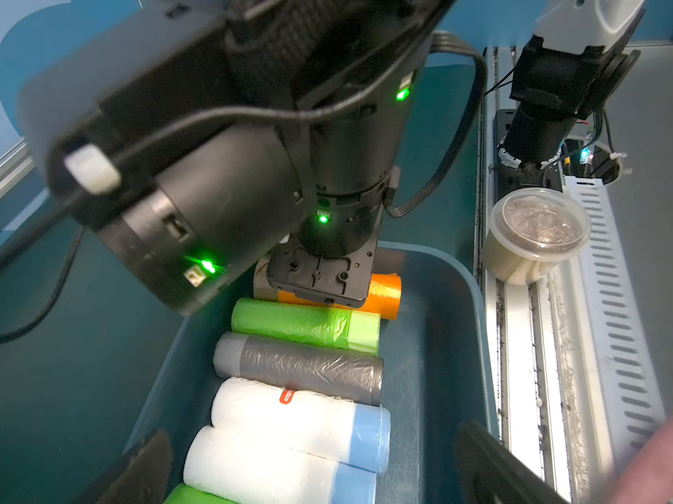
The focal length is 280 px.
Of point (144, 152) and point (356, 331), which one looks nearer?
point (144, 152)

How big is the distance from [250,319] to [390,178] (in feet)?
0.622

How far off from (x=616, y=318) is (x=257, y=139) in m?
0.375

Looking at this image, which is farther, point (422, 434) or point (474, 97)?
point (422, 434)

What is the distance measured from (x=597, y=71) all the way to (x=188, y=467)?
1.603 ft

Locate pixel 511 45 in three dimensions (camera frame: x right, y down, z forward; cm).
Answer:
(32.2, -35.9, 59.1)

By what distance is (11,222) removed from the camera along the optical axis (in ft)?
1.374

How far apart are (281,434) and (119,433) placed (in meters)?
0.178

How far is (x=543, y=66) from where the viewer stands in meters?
0.324

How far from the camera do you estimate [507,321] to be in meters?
0.301

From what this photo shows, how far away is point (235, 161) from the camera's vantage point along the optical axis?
0.240ft

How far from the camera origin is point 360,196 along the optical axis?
13.5 cm

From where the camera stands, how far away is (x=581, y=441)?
0.241 meters

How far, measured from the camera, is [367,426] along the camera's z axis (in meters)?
0.207

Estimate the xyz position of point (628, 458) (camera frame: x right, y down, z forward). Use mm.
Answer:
(226, 150, 235)

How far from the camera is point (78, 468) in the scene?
23.0cm

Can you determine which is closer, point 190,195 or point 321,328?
point 190,195
